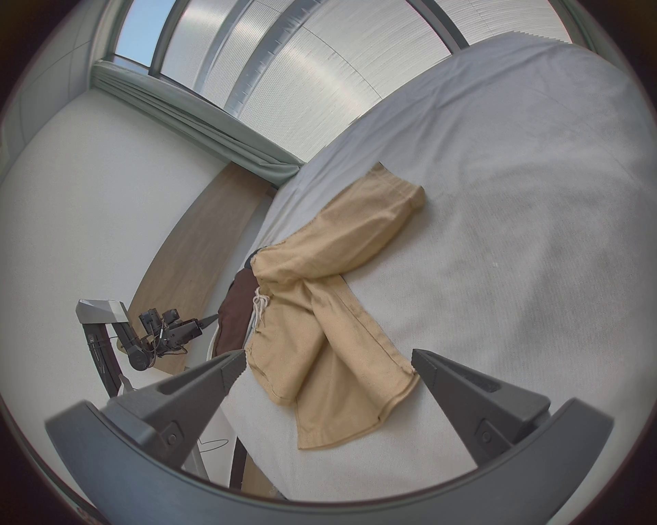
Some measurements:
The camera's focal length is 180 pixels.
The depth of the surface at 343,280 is 0.28 m.
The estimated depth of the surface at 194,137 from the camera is 0.94 m.
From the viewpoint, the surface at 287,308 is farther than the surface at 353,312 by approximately 0.11 m.
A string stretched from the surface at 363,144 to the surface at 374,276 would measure 0.51 m.
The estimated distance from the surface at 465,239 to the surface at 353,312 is 0.16 m.
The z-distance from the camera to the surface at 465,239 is 0.16 m.
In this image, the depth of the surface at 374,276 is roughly 0.24 m.
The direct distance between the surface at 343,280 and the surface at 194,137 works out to 1.53 m.
